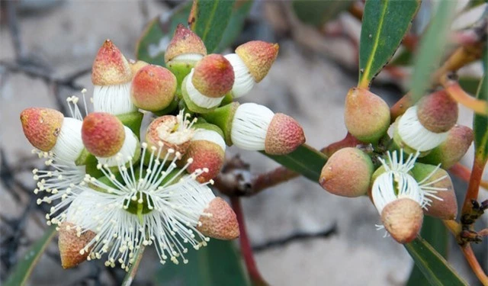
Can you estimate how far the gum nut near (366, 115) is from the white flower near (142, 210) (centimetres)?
Approx. 5.0 centimetres
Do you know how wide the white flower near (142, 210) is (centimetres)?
Approx. 3.2 centimetres
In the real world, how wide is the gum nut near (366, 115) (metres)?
Approx. 0.009 metres
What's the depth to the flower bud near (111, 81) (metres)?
Approx. 0.209 metres
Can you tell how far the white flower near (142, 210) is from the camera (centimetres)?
Approx. 20.9 centimetres
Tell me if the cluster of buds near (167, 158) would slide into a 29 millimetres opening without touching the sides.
No
